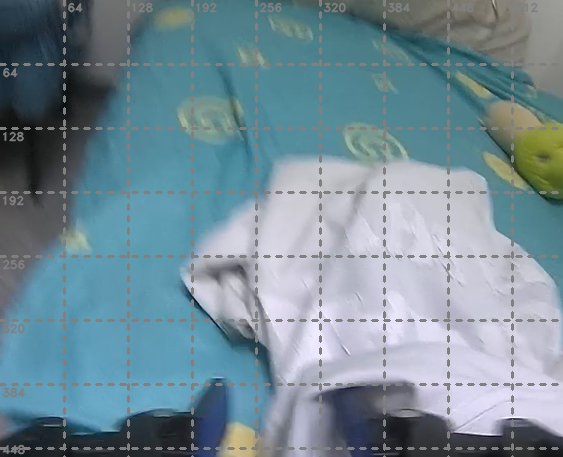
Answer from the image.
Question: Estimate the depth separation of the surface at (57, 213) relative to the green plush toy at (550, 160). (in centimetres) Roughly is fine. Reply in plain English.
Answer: Behind the green plush toy at (550, 160), at a greater camera distance, sits the surface at (57, 213), by 30 centimeters.

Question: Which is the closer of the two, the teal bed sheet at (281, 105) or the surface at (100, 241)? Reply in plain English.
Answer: The nearer to the camera, of the teal bed sheet at (281, 105) and the surface at (100, 241), is the surface at (100, 241).

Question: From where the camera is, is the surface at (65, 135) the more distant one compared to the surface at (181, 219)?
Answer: Yes

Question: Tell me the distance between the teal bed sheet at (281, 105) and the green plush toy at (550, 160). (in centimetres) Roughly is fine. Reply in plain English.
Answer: A straight line from the teal bed sheet at (281, 105) to the green plush toy at (550, 160) would be 38 centimeters long.

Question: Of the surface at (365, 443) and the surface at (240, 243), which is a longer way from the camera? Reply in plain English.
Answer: Ranking the surface at (365, 443) and the surface at (240, 243) by depth, the farther comes out as the surface at (240, 243).

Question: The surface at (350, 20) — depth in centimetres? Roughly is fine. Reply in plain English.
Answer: The estimated depth of the surface at (350, 20) from the camera is 95 centimeters.

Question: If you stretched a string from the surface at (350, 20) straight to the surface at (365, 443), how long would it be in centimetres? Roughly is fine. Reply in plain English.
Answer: The Euclidean distance from the surface at (350, 20) to the surface at (365, 443) measures 98 centimeters.

